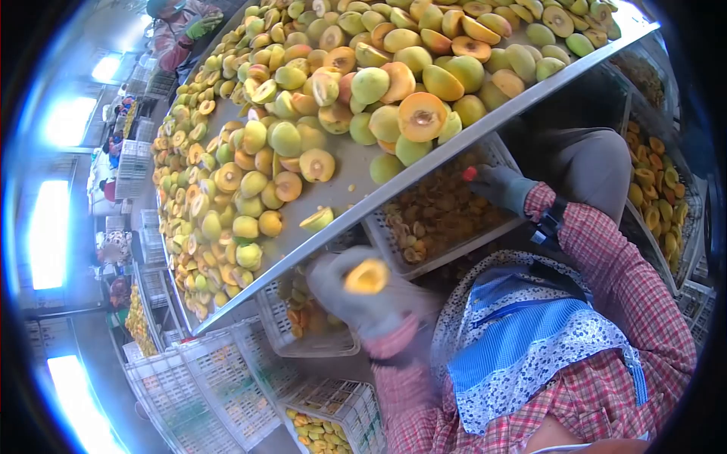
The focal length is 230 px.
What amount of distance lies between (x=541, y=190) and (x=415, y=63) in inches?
10.75

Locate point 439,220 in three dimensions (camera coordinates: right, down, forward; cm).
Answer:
(17.8, -2.0, 57.3)

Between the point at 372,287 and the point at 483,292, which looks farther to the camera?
the point at 483,292

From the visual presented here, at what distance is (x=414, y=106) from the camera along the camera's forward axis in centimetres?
25.5

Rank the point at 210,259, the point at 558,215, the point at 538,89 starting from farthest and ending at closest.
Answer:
the point at 210,259, the point at 558,215, the point at 538,89

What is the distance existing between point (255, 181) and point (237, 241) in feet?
0.452

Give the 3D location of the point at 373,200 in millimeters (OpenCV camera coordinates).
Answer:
(7, -38, 320)

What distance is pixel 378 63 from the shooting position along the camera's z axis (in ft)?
1.026

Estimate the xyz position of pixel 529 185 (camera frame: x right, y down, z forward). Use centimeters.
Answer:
(25.0, -6.6, 29.5)

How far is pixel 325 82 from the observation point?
0.306 metres

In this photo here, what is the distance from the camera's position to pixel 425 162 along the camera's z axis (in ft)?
0.957

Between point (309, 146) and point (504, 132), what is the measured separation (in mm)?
480

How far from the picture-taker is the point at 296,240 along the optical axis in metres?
0.484

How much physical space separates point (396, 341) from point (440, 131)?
0.288 metres

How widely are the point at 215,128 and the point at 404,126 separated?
2.262ft

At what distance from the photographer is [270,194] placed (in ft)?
1.419

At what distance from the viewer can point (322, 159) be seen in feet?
1.243

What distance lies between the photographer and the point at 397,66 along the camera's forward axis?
27.4cm

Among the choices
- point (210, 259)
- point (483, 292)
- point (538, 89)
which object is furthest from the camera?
point (210, 259)

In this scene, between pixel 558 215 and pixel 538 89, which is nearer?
pixel 538 89

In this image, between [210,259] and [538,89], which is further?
[210,259]

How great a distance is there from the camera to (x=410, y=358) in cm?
31.5

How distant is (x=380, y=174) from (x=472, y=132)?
153 millimetres
